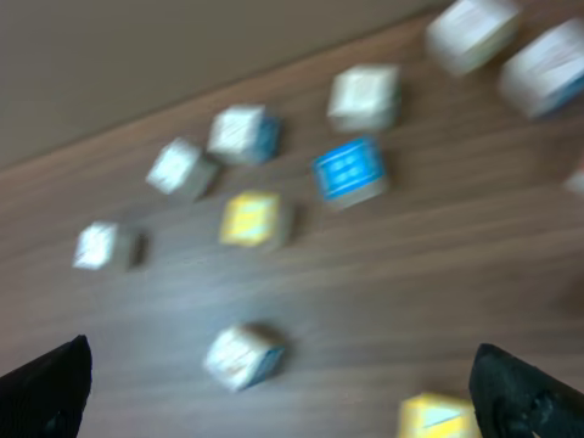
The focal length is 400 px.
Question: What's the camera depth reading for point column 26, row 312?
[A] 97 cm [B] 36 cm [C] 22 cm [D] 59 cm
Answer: B

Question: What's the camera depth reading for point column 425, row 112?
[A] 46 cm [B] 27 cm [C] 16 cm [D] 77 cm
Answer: B

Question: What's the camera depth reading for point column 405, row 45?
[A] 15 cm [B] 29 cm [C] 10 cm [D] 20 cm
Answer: B

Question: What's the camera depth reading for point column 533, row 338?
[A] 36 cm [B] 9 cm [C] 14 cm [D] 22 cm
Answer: D

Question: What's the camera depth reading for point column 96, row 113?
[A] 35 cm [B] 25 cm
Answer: A

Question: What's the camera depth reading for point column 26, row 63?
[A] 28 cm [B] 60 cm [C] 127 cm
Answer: A

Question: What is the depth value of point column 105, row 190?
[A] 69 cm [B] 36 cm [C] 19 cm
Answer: B

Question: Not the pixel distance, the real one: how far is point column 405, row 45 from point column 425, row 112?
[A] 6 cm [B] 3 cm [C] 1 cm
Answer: A

